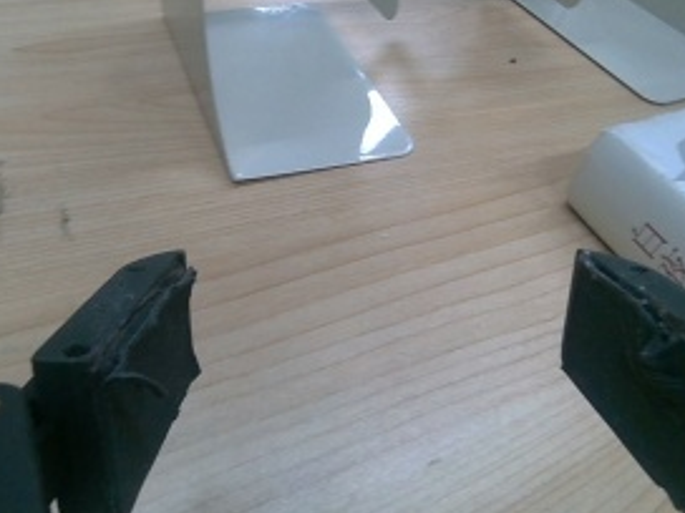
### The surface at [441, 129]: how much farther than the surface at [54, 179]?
Approximately 5.6 cm

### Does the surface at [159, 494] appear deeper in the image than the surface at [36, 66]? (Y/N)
N

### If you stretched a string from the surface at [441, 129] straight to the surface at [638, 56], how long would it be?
Approximately 15.6 cm

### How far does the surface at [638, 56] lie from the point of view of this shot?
Approximately 32.5 cm

